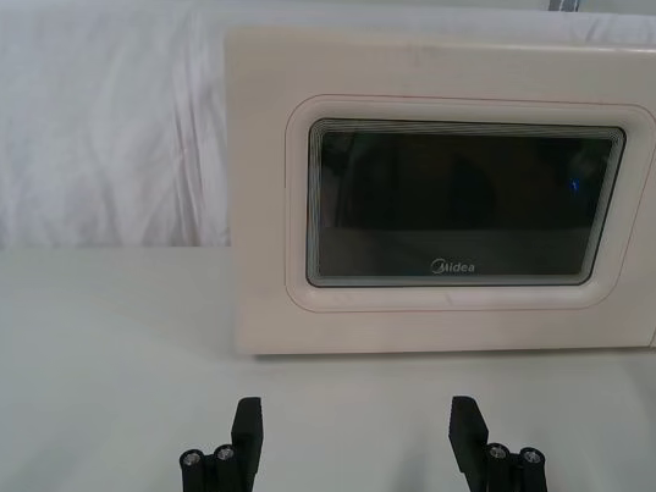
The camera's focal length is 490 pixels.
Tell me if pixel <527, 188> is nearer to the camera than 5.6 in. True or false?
false
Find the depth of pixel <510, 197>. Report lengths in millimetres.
The depth is 354 mm.
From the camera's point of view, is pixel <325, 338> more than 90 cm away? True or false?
false
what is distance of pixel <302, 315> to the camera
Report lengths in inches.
Its depth is about 14.4 in.
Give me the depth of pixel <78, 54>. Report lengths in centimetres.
I'd say 59.0 cm.
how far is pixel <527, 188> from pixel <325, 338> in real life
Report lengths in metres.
About 0.188 m apart.
